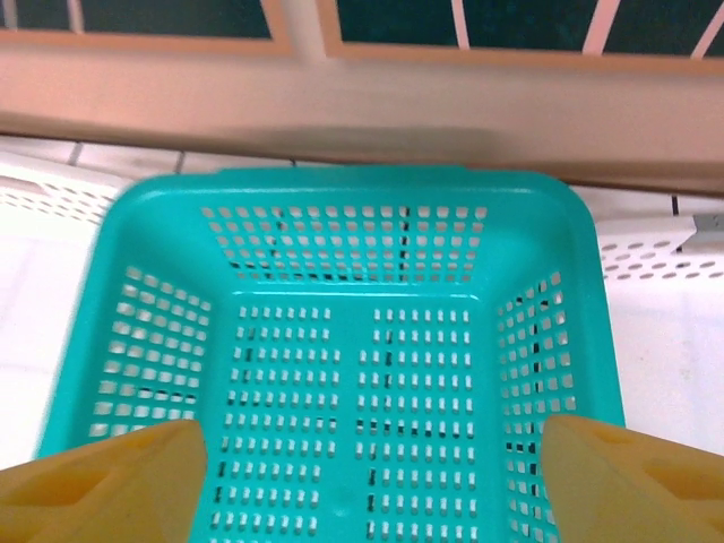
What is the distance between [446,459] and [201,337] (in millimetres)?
180

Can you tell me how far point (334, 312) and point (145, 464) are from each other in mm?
251

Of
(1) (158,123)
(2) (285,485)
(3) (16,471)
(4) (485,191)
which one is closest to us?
(3) (16,471)

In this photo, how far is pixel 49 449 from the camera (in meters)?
0.20

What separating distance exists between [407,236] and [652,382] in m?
0.19

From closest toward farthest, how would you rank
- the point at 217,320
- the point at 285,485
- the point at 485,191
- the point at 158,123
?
the point at 485,191, the point at 285,485, the point at 217,320, the point at 158,123

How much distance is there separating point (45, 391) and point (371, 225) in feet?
0.87

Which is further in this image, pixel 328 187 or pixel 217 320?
pixel 217 320

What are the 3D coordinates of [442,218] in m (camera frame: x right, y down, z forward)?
(0.047, -0.033, 0.257)

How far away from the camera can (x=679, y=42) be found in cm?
23.8

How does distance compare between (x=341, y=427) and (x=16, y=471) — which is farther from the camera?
(x=341, y=427)

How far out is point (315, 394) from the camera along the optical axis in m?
0.30

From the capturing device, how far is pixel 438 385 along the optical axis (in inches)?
11.82

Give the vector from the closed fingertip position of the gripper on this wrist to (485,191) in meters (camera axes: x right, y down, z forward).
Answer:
(0.064, -0.079, 0.143)

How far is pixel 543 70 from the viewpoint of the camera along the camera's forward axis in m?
0.27

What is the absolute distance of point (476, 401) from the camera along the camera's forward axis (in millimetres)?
294

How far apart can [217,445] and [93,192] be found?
18.6 centimetres

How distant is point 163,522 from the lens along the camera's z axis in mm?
77

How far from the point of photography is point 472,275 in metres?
0.30

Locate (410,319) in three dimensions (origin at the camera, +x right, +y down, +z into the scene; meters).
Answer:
(0.034, 0.031, 0.316)

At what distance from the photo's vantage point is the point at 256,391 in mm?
307

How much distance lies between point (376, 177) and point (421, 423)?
16.1 cm

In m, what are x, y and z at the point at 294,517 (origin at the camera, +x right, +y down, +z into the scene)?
(-0.042, 0.151, 0.279)

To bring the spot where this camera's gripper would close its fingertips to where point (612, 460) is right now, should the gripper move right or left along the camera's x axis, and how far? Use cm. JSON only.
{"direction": "right", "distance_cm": 3.7}

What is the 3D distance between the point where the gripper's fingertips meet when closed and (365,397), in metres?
0.21

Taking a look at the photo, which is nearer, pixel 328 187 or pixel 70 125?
pixel 328 187

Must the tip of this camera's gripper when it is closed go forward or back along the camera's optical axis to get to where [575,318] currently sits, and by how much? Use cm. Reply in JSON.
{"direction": "forward", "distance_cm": 12.3}
